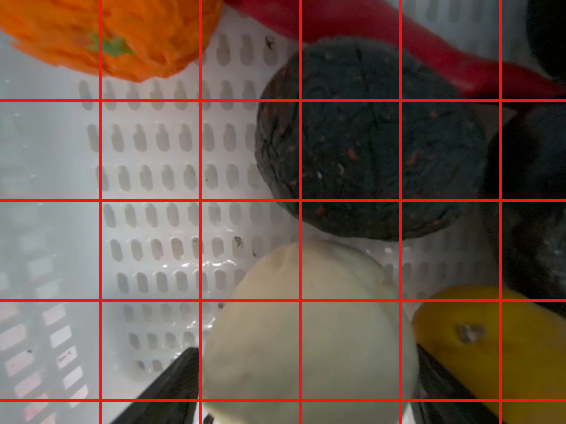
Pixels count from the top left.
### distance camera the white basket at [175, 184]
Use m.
0.116

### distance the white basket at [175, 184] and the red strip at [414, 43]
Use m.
0.110

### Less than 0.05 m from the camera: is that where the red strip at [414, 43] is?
no

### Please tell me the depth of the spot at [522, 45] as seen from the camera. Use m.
0.097

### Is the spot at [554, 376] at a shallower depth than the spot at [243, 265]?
yes

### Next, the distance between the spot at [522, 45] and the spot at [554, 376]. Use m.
0.118

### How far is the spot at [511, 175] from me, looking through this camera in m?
0.074

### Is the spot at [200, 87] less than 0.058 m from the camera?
no

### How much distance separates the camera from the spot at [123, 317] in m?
0.133

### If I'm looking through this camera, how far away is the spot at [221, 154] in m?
0.112

